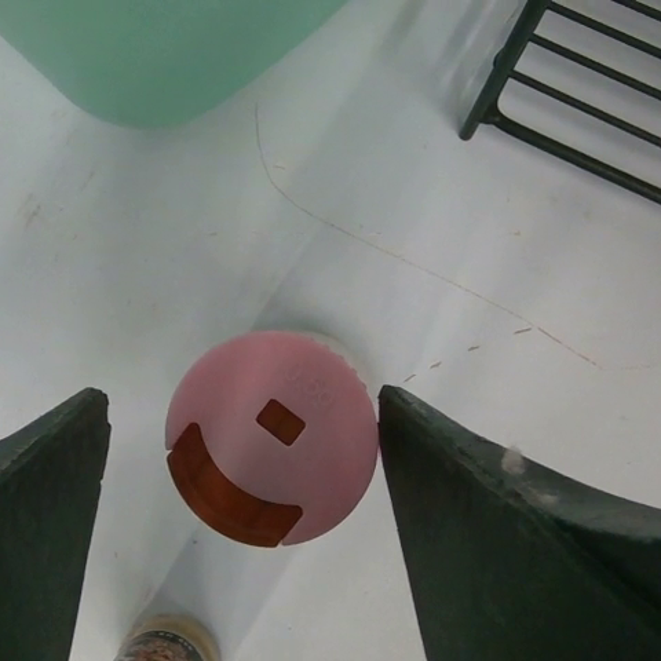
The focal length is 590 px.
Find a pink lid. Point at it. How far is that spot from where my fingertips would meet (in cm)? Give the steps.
Where the fingertips would meet: pixel (242, 401), depth ~ 14.9 cm
Pink lid: pixel (270, 416), depth ~ 12.7 cm
Ahead = object depth - fingertip depth = 12.7 - 14.9 = -2.2 cm
Right of the fingertips ~ 0.6 cm
Down from the fingertips ~ 0.1 cm
Straight-line distance = sqrt(ahead**2 + right**2 + down**2) = sqrt((-2.2)**2 + 0.6**2 + 0.1**2) = 2.3 cm
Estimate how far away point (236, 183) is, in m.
0.243
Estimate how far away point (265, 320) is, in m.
0.236
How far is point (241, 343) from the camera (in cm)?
12.9
